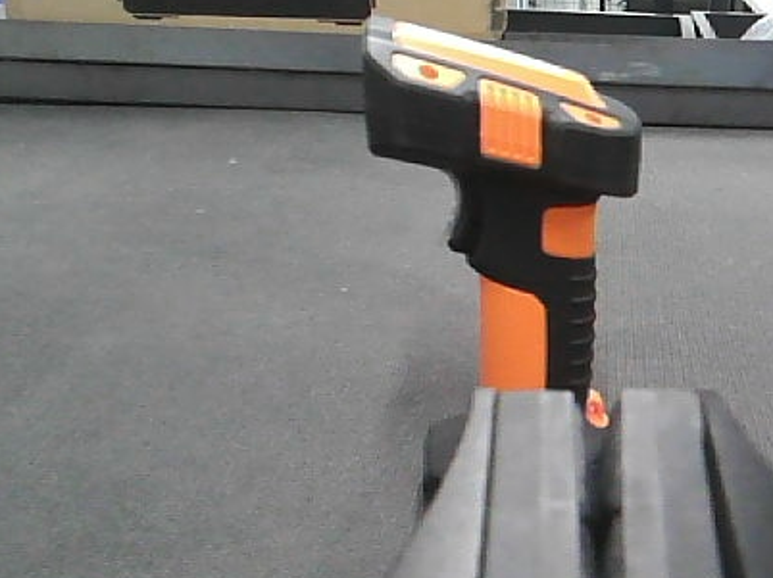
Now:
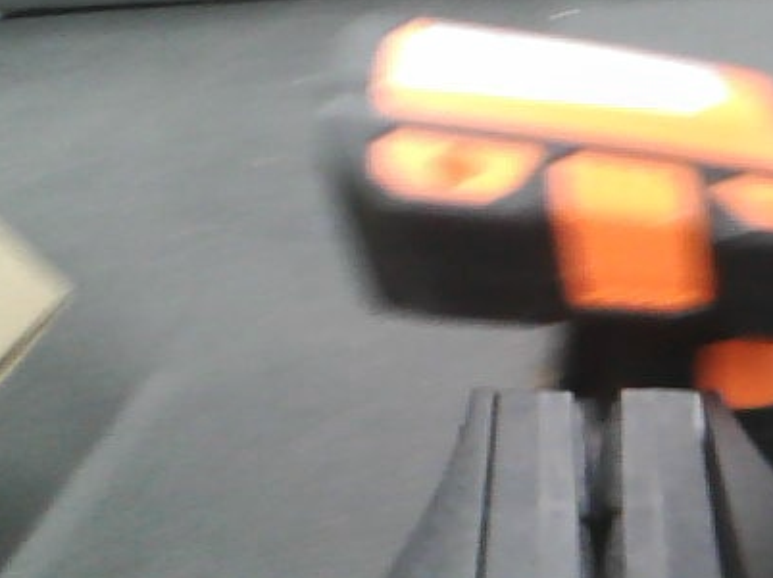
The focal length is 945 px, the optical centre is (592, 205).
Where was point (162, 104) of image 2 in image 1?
[101, 170]
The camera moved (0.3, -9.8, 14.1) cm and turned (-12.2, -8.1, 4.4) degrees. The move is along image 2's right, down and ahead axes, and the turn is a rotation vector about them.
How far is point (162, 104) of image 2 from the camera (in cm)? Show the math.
In image 1: (101, 170)
Lens distortion: small
Without the rotation = (101, 170) rotated by (12.2, 8.1, -4.4) degrees = (241, 4)
Disparity in y = 4 - 104 = -100 px
Pixels from centre = 4 - 205 = -201 px
Depth = (focal length × move down - pixels from centre × move ahead) / disparity = (945 × (-9.8) - (-201) × 14.1) / (-100) = (-9261 - (-2834.1)) / (-100) = -6426.9 / (-100) = 64.3 cm
